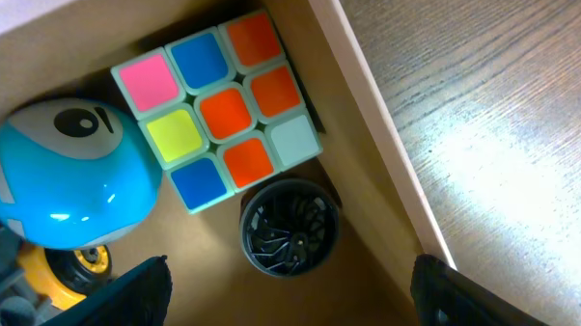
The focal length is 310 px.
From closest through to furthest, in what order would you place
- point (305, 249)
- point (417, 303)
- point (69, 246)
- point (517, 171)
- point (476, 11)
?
point (417, 303)
point (69, 246)
point (305, 249)
point (476, 11)
point (517, 171)

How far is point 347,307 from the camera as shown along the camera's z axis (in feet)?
0.647

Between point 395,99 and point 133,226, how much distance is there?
0.153 meters

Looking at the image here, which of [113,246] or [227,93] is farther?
[113,246]

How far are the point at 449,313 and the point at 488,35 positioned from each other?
7.29 inches

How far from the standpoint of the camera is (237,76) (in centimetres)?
11.0

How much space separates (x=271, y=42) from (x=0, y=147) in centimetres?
9.7

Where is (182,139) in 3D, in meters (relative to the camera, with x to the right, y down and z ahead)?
(-0.037, -0.008, 0.109)

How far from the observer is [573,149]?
21.9 cm

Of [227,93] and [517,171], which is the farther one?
[517,171]

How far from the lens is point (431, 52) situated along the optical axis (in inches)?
7.32

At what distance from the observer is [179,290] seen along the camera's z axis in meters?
0.176

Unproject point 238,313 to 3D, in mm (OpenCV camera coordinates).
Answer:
(-31, 90, 185)

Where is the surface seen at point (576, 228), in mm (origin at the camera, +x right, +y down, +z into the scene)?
(215, 49, 231)

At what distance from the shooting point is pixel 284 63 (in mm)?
112

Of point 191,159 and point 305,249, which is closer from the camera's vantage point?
point 191,159

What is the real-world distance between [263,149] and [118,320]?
0.220ft

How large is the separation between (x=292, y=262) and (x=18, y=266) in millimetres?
112

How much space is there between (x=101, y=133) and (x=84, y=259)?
5.7cm

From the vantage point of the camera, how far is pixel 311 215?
159 mm

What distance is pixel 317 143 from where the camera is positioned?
118mm

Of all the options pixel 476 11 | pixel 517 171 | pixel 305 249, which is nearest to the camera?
pixel 305 249

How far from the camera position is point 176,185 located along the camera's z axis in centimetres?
11.1
